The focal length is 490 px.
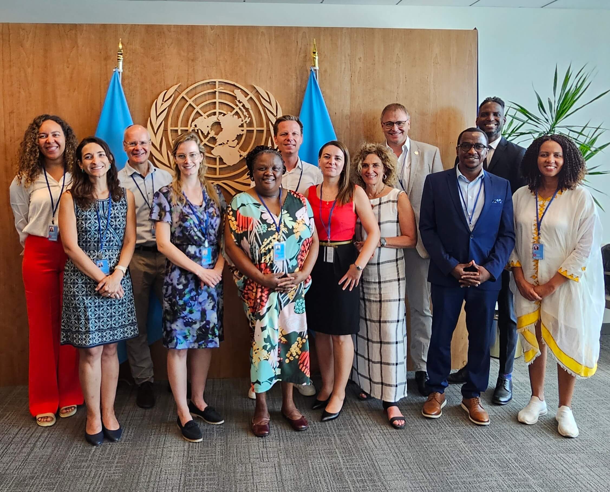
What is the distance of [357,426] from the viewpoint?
9.45 ft

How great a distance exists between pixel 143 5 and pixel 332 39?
193 centimetres

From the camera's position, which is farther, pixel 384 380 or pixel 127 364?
pixel 127 364

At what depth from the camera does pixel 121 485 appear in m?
2.30

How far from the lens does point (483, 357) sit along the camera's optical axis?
2.93 metres

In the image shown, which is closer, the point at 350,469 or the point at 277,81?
the point at 350,469

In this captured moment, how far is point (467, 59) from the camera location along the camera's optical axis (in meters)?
3.70

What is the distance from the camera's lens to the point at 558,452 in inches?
101

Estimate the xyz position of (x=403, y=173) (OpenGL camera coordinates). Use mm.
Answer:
(674, 494, -3395)

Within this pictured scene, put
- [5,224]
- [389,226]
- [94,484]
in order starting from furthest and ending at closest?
[5,224]
[389,226]
[94,484]

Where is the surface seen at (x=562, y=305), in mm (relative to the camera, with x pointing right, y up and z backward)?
(1428, -332, -2744)

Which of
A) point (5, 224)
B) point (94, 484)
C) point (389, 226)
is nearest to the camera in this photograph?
point (94, 484)

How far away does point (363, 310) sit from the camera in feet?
9.89

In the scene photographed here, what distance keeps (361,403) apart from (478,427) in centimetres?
72

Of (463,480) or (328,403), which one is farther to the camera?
(328,403)

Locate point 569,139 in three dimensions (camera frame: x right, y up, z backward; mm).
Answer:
(1497, 602, -2801)

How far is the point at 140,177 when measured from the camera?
3.19 metres

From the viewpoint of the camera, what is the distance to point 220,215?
2.77 meters

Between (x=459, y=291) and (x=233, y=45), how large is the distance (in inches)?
91.2

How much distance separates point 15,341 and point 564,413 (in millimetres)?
3674

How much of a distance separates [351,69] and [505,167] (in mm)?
1312

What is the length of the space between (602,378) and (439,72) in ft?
8.37

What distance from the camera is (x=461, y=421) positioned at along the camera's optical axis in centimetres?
294
